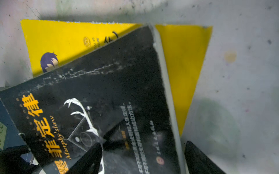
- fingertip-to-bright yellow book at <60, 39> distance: 136 millimeters.
